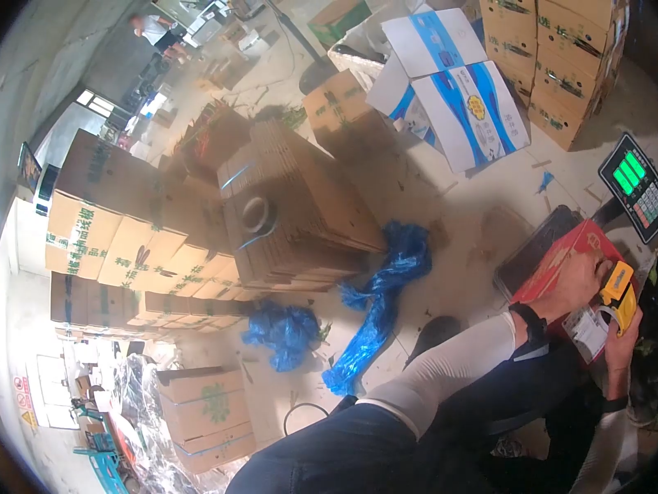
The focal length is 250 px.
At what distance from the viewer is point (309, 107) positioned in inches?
34.19

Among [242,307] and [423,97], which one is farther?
[242,307]

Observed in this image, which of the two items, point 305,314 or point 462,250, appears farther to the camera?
point 305,314

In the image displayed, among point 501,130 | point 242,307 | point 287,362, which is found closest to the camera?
point 501,130

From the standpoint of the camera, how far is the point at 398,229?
83.7 centimetres

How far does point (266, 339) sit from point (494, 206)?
966mm

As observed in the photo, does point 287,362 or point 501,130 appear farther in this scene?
point 287,362

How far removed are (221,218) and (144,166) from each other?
0.299 meters

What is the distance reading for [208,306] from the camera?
884 mm

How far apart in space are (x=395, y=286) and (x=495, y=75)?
0.847 m

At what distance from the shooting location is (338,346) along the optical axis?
0.886m

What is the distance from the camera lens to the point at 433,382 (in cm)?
27.5

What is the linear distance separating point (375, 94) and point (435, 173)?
0.345m

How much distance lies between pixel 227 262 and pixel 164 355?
1.404 meters

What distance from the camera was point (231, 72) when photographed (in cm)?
183.1

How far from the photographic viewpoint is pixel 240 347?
3.732 feet

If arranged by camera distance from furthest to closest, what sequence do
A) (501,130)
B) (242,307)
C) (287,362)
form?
(242,307) > (287,362) > (501,130)

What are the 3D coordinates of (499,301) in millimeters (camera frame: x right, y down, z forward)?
(529, 179, 651)

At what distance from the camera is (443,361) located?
0.294m

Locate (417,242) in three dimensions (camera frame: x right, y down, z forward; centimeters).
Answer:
(27.7, -1.2, 75.8)

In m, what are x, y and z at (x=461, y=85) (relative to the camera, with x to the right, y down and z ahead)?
(0.458, -0.555, 0.655)

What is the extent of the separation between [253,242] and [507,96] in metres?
0.987

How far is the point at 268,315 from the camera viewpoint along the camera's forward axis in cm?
99.7
